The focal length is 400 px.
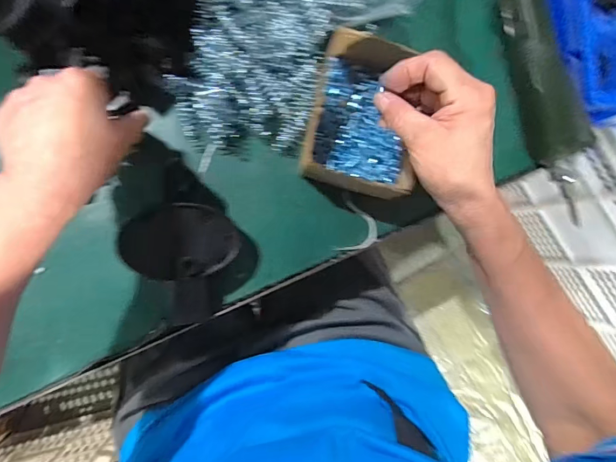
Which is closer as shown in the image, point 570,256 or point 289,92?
point 289,92

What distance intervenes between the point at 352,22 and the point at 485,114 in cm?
17.7

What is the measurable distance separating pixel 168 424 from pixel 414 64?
39.3cm

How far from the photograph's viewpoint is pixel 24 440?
0.91 m

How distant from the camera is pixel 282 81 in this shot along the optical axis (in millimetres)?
363

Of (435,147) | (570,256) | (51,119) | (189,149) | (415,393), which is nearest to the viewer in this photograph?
(51,119)

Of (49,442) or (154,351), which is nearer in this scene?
(154,351)

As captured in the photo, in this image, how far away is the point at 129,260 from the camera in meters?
0.32

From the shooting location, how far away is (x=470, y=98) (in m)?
0.27

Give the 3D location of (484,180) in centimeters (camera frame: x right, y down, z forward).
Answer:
(12.4, -3.6, 28.9)

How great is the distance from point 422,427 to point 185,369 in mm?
244

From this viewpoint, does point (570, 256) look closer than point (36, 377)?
No

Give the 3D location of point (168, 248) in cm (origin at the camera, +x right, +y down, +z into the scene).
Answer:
(-11.9, 1.5, 33.2)

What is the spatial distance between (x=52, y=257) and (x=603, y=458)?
456mm

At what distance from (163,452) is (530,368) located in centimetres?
33.6

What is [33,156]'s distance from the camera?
9.27 inches

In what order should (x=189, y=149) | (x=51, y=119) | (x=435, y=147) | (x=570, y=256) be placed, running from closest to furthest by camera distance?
(x=51, y=119), (x=435, y=147), (x=189, y=149), (x=570, y=256)

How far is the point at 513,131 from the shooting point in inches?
16.46

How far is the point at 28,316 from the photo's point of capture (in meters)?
0.34

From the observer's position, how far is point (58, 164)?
0.24m

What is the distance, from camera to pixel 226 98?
1.169 feet

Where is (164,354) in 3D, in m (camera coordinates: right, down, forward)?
(-0.156, 0.133, 0.421)

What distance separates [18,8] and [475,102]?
0.34 meters
